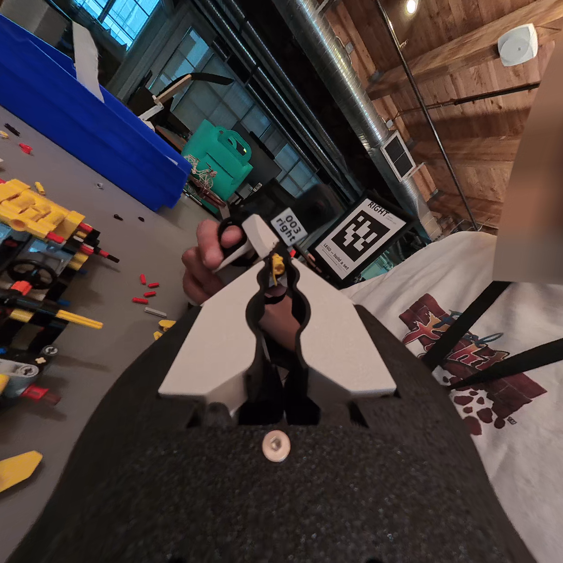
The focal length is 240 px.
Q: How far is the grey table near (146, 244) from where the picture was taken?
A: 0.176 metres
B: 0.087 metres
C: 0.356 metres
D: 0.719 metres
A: C
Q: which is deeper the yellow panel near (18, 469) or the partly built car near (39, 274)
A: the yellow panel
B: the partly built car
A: B
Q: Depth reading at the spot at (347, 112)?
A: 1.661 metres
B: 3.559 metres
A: B
